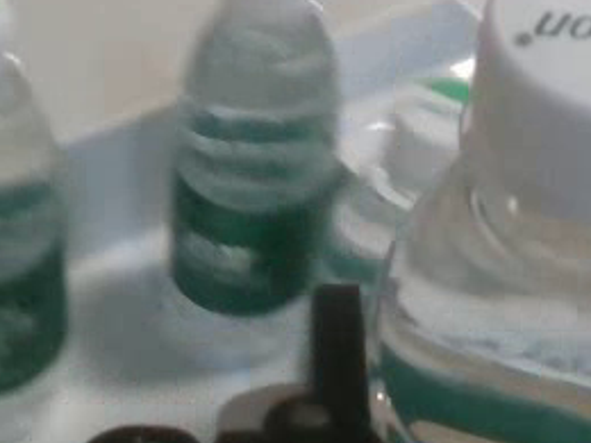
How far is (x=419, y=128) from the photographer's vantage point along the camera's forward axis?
15.39 inches

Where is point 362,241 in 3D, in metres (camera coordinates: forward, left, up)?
(0.425, -0.021, -0.006)

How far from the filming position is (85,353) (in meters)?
0.550

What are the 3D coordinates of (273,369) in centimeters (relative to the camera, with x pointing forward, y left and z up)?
(55.4, 0.9, -5.9)

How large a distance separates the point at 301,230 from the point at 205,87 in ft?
0.232

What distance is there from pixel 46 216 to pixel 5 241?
0.052 ft

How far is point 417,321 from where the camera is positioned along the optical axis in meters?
0.166

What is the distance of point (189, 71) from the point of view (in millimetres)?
470

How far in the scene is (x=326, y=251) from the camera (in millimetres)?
443

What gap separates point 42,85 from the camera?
0.655 meters

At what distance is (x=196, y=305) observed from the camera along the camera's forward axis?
0.529m

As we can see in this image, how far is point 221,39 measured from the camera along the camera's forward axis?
1.488 feet

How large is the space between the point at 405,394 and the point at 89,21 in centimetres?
54.9

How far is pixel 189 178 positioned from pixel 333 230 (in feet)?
0.238

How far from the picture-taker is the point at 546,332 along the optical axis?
15.8 centimetres

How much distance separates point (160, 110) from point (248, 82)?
0.093 metres

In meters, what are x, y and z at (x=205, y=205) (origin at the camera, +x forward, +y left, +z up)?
(0.489, 0.032, 0.006)
